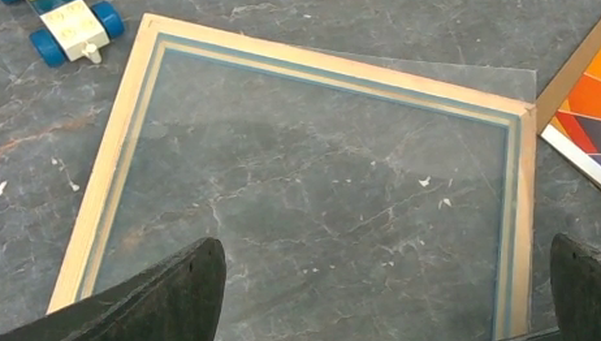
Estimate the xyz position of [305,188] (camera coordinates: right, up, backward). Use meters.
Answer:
(0.005, -0.014, -0.452)

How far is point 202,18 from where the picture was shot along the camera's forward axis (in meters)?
0.491

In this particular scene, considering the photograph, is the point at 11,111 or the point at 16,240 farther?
the point at 11,111

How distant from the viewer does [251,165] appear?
45.4 cm

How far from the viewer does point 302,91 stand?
47.7 centimetres

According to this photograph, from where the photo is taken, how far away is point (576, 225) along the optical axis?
0.463m

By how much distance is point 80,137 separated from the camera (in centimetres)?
45.0

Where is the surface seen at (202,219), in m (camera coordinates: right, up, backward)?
(-0.071, -0.037, -0.438)

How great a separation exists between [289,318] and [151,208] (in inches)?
5.11

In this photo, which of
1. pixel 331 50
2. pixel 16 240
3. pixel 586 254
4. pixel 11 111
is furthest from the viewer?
pixel 331 50

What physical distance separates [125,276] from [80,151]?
10.0 cm

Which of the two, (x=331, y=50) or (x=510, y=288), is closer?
(x=510, y=288)

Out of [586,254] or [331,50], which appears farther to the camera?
[331,50]

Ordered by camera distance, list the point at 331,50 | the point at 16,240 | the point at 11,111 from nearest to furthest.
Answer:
1. the point at 16,240
2. the point at 11,111
3. the point at 331,50

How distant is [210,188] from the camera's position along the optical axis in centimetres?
44.6

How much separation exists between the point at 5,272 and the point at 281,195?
193mm

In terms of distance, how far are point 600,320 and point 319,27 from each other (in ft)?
1.400

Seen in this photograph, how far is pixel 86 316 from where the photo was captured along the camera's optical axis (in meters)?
0.099

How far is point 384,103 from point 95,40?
229 mm

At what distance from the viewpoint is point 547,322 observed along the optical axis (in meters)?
0.434

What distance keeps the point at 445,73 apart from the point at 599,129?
156 millimetres

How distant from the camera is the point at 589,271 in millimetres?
110

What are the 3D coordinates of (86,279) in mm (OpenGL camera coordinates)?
(-145, -75, -414)
